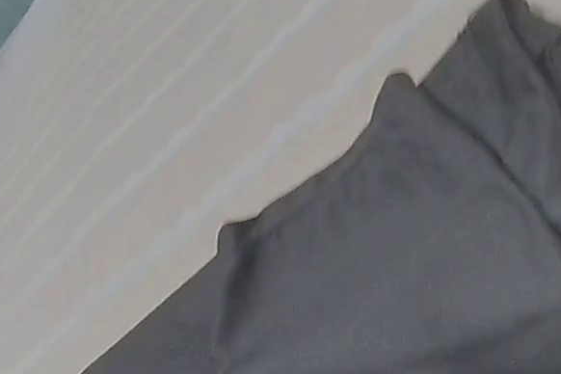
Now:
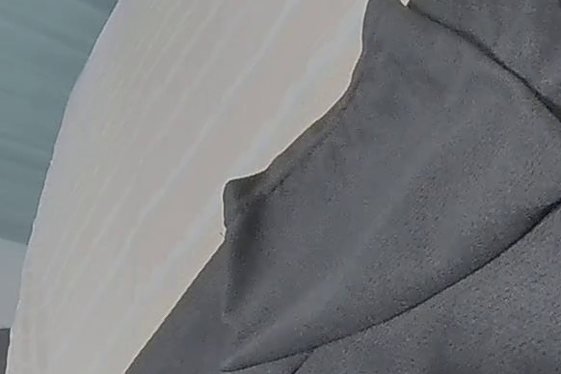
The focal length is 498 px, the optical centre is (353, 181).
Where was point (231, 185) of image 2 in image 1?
[230, 225]
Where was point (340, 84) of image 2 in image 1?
[339, 140]
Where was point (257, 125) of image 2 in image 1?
[242, 155]
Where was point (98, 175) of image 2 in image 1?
[37, 154]
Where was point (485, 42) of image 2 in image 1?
[493, 144]
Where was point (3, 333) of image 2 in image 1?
out of view
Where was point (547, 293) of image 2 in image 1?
out of view
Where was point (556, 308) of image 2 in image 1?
out of view
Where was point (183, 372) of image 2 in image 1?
out of view
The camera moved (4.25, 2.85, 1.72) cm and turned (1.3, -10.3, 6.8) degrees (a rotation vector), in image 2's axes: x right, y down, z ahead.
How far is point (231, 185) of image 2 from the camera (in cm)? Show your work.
Same point in image 1: (230, 225)
Lens distortion: small
Corrected for the turn = (230, 225) rotated by (-1.3, 10.3, -6.8) degrees = (328, 244)
Shift in x = 328 - 231 = 97 px
Pixels from centre = 328 - 353 = -25 px
Depth = (focal length × move right - pixels from centre × move ahead) / shift = (498 × 4.25 - (-25) × 1.72) / 97 = (2116.5 - (-43)) / 97 = 2159.5 / 97 = 22.3 cm
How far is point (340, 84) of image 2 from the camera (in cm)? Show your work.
Same point in image 1: (339, 140)
Lens distortion: small
Corrected for the turn = (339, 140) rotated by (-1.3, 10.3, -6.8) degrees = (425, 148)
Shift in x = 425 - 340 = 85 px
Pixels from centre = 425 - 353 = 72 px
Depth = (focal length × move right - pixels from centre × move ahead) / shift = (498 × 4.25 - 72 × 1.72) / 85 = (2116.5 - 123.84) / 85 = 1992.66 / 85 = 23.4 cm
